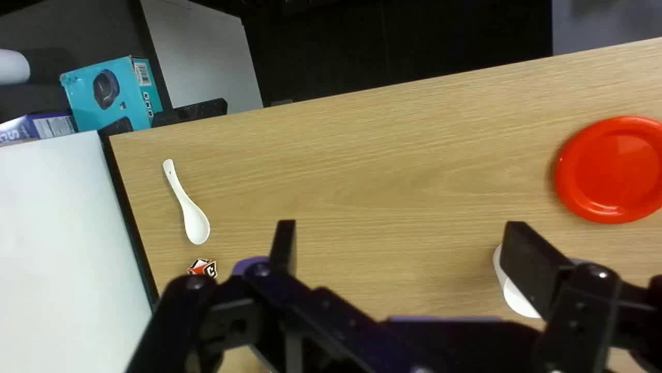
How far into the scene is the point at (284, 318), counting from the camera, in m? 0.096 m.
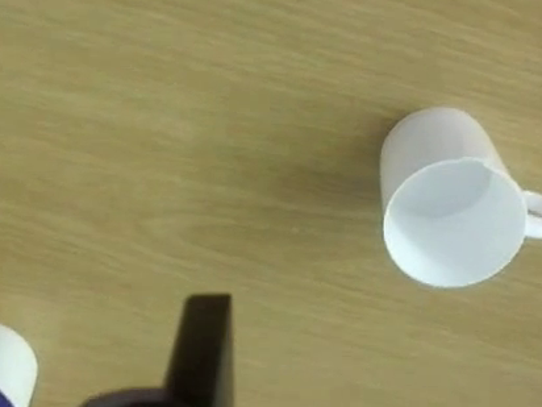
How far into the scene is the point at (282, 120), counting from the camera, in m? 0.555 m.
